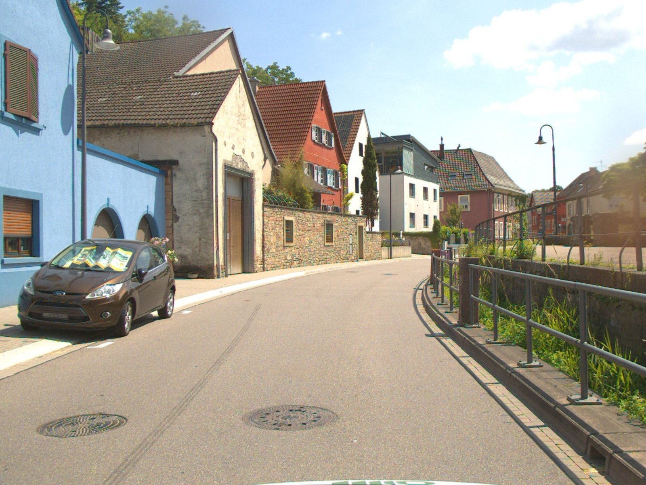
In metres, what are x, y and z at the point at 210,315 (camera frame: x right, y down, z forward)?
(-2.35, 1.45, 13.73)

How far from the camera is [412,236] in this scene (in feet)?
201

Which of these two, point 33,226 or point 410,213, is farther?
point 410,213

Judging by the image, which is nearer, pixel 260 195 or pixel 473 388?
pixel 473 388

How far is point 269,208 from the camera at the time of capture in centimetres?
3042

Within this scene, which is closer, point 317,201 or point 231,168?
point 231,168

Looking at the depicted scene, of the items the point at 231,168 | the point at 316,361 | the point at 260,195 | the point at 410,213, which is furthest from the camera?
the point at 410,213

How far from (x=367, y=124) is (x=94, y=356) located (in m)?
45.7

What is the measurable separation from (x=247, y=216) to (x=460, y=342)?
63.8 feet

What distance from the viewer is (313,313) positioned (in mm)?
14306

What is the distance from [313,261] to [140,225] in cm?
1464

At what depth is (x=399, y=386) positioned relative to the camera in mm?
6988

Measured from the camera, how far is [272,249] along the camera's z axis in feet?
101

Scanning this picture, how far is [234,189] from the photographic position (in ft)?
91.5

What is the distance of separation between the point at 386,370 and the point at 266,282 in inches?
644

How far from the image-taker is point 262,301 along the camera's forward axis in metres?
16.8

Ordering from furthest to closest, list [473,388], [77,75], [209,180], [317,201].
[317,201] → [209,180] → [77,75] → [473,388]

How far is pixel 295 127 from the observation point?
42.4 metres

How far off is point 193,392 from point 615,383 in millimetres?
4410

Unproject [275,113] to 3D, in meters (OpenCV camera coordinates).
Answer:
(-3.14, -8.21, 43.74)

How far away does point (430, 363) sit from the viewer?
8332 millimetres

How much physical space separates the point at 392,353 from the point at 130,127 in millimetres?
18260

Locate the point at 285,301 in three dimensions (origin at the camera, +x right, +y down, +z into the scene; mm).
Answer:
(-961, 1432, 16773)
